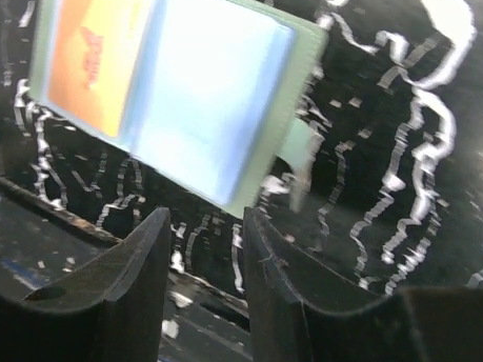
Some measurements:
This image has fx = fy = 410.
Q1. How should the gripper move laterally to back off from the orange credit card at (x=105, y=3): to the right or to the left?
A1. right

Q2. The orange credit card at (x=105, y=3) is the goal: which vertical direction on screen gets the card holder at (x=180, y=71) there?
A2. up

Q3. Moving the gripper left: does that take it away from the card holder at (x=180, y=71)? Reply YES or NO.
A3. NO

